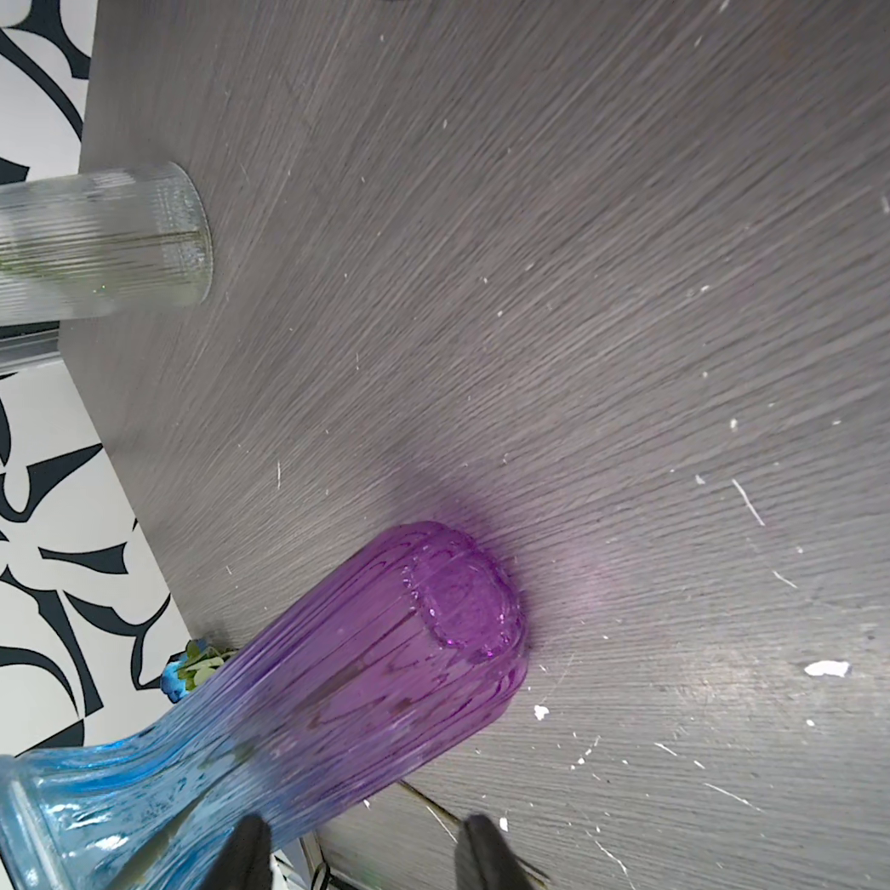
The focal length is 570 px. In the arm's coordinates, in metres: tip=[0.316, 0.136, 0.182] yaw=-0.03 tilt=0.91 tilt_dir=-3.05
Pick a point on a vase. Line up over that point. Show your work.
Vase: at (389, 664)
Where the gripper would land: (774, 500)
Error right in the picture ~ -0.094 m
Error up in the picture ~ -0.095 m
Picture right, in the arm's axes = (cos(yaw), sin(yaw)) = (cos(-0.03), sin(-0.03)) = (1.000, -0.030)
Picture up, in the arm's axes = (-sin(yaw), cos(yaw)) = (0.030, 1.000)
Move = error right * picture right + error up * picture up = -0.094 * (1.000, -0.030) + (-0.095) * (0.030, 1.000) = (-0.097, -0.092) m
Goal = tip + move = (0.316, 0.136) + (-0.097, -0.092) = (0.219, 0.044) m
Distance to move = sqrt((-0.097)**2 + (-0.092)**2) = 0.134 m
Already lined up (within 0.02 m)? 0.134 >= 0.02, so no
